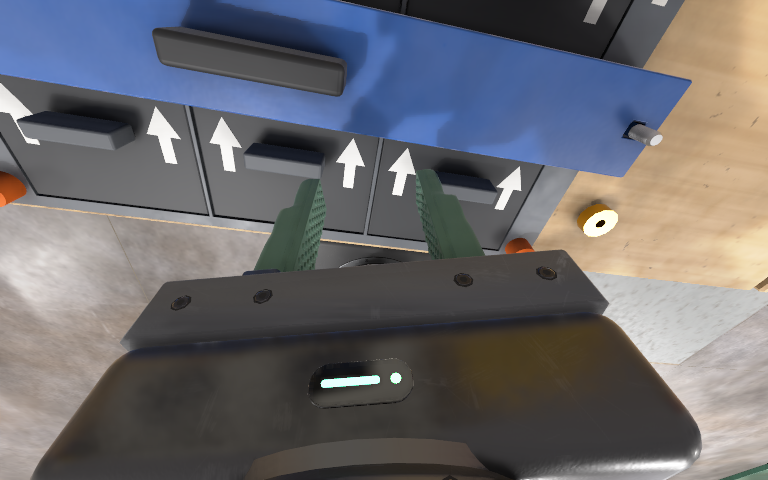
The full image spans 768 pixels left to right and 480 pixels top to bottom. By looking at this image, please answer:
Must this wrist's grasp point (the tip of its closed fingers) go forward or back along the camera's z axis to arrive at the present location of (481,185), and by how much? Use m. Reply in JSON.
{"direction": "forward", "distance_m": 0.057}

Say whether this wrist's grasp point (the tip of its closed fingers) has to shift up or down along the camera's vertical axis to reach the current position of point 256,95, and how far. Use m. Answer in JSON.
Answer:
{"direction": "up", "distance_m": 0.049}

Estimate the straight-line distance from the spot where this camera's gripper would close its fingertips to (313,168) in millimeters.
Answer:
60

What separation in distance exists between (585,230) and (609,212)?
2.4 cm

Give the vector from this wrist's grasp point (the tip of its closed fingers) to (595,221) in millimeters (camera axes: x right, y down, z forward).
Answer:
(202, 11, 104)

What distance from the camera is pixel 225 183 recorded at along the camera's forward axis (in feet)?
0.747

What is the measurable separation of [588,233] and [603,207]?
0.027 metres

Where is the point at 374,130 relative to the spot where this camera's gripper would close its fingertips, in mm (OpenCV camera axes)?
(2, -35, 5)

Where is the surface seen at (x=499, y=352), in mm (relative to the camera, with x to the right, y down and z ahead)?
(22, 22, 56)

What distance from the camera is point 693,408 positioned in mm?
2617

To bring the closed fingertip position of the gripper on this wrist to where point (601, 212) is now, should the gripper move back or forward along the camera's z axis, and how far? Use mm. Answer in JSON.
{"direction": "forward", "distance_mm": 98}

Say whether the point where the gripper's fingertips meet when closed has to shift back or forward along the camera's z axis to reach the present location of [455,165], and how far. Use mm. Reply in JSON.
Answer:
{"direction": "forward", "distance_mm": 63}

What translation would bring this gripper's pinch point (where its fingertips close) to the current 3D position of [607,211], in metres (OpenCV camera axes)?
(0.208, 0.002, 0.098)

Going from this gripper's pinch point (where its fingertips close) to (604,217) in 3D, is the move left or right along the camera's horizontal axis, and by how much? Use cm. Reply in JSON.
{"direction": "right", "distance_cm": 20.8}

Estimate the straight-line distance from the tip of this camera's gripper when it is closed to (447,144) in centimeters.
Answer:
5.6

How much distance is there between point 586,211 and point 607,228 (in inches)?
1.05

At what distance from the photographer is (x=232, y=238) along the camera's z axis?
129.5 cm

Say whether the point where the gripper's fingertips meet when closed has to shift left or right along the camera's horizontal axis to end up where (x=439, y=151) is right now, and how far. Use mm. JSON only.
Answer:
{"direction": "right", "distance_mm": 50}

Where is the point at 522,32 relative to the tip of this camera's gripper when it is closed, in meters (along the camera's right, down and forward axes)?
(0.091, -0.097, 0.013)

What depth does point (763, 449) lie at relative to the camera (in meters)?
3.421
